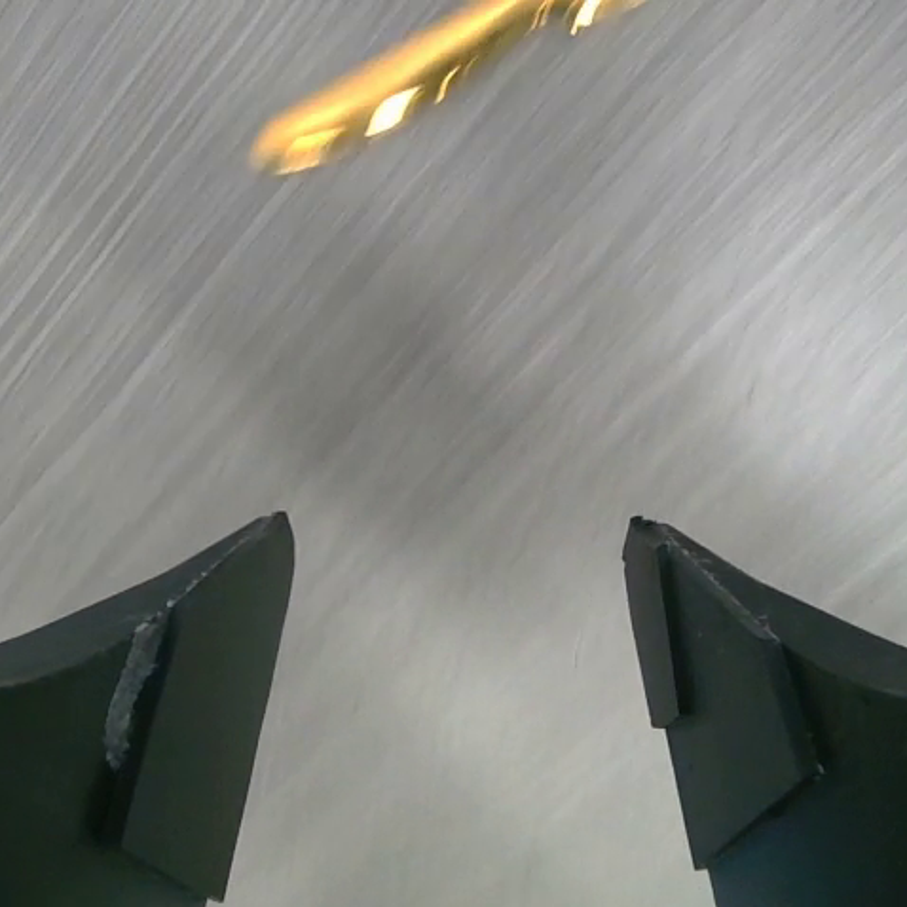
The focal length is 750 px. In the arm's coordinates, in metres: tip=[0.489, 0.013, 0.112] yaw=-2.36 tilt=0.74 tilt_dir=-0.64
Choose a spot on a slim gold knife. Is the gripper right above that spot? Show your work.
Slim gold knife: at (414, 76)
Where the gripper would land: (506, 469)
Error right in the picture ≈ -0.029 m
Error up in the picture ≈ 0.121 m
Picture right, in the arm's axes = (cos(yaw), sin(yaw)) = (cos(-2.36), sin(-2.36)) = (-0.710, -0.704)
Picture up, in the arm's axes = (-sin(yaw), cos(yaw)) = (0.704, -0.710)
Move = error right × picture right + error up × picture up = -0.029 × (-0.710, -0.704) + 0.121 × (0.704, -0.710) = (0.106, -0.065) m
New position = tip + move = (0.489, 0.013) + (0.106, -0.065) = (0.595, -0.052) m
Distance to move = √(0.106² + (-0.065)²) = 0.124 m
Lined up (within 0.02 m)? 0.124 ≥ 0.02, so no
